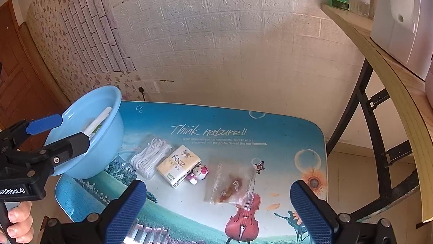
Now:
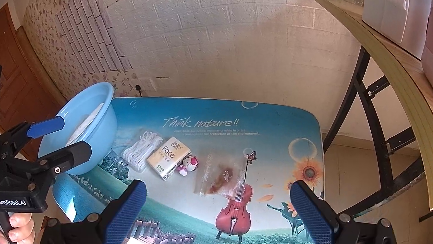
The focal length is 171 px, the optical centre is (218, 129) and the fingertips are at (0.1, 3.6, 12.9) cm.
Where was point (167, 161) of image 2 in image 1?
[178, 169]
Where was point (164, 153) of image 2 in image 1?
[174, 161]
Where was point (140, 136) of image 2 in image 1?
[148, 142]
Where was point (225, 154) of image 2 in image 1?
[235, 164]
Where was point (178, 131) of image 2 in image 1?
[187, 138]
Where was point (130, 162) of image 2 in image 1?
[139, 169]
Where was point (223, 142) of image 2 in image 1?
[231, 152]
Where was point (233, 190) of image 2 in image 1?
[243, 199]
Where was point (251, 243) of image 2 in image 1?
out of view
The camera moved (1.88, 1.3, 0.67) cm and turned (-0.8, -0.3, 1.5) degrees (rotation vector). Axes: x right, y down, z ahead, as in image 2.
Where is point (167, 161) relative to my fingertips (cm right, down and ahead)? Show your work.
In image 1: (178, 169)
Lens distortion: small
Without the rotation = (178, 169) rotated by (0.8, 0.3, -1.5) degrees = (180, 167)
Parallax in x = 180 - 167 = 13 px
Pixels from centre = 180 - 218 = -38 px
Depth = (focal length * move right - pixels from centre * move ahead) / parallax = (171 * 1.88 - (-38) * 0.67) / 13 = (321.48 - (-25.46)) / 13 = 346.94 / 13 = 26.7 cm
Right of the camera ~ -8.2 cm
Down from the camera ~ 5.0 cm
Offset = (right, down, depth) - fingertips = (-8.2, 5.0, 26.7) - (0.1, 3.6, 12.9) = (-8.3, 1.4, 13.8) cm
Between the fingers? no
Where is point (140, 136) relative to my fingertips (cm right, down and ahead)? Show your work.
In image 1: (148, 142)
Lens distortion: small
Without the rotation = (148, 142) rotated by (0.8, 0.3, -1.5) degrees = (149, 141)
Parallax in x = 149 - 140 = 9 px, too small to triangulate
Depth by eye ~ 32.1 cm
Right of the camera ~ -15.8 cm
Down from the camera ~ 1.3 cm
Offset = (right, down, depth) - fingertips = (-15.8, 1.3, 32.1) - (0.1, 3.6, 12.9) = (-15.9, -2.3, 19.2) cm
Between the fingers? no
